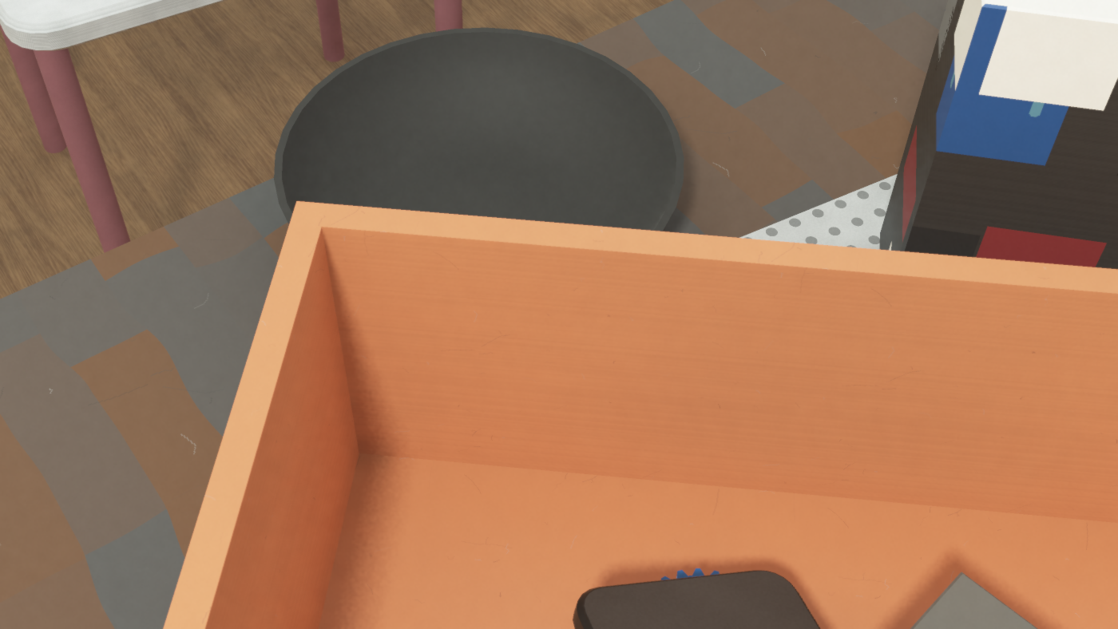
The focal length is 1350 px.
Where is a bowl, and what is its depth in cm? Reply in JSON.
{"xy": [485, 133], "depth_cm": 58.8}
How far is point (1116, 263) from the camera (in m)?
0.472
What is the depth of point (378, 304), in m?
0.419
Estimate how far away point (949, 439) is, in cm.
44.4
